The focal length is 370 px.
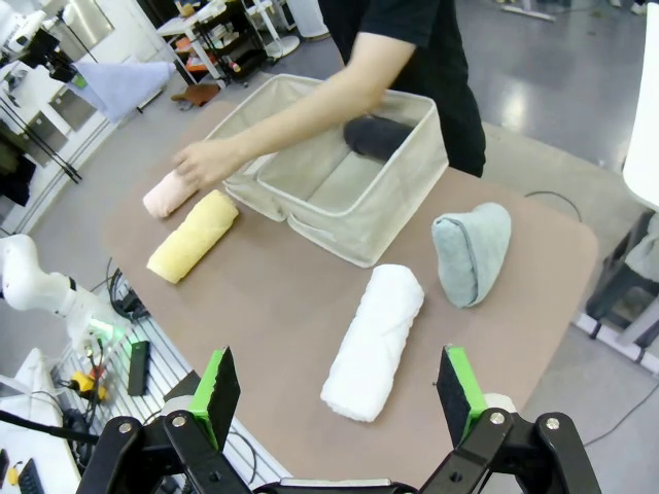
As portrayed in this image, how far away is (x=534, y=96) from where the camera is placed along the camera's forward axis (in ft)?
6.113

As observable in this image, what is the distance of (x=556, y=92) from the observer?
182.7 centimetres

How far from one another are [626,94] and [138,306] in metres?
2.766

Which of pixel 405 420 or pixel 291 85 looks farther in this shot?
pixel 291 85

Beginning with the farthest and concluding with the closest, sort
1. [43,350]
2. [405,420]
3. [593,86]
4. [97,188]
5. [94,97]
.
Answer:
1. [97,188]
2. [43,350]
3. [593,86]
4. [94,97]
5. [405,420]

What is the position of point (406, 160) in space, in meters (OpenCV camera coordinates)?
(0.119, -0.148, 0.563)

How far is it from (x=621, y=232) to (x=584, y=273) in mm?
1249

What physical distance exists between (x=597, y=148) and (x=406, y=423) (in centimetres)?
187.3

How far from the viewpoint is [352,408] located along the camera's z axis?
45.1 centimetres

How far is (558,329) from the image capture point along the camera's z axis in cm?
46.8

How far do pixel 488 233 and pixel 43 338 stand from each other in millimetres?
3120

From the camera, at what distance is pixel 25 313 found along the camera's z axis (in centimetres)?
255.8

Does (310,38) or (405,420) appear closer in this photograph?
(405,420)

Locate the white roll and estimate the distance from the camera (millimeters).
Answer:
(376, 341), 483 millimeters

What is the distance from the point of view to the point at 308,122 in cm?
57.9

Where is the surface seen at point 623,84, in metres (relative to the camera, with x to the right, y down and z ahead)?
(1.898, -1.099, 1.692)

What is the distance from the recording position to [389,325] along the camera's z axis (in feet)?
1.615

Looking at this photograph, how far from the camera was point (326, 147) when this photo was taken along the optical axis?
0.732 m
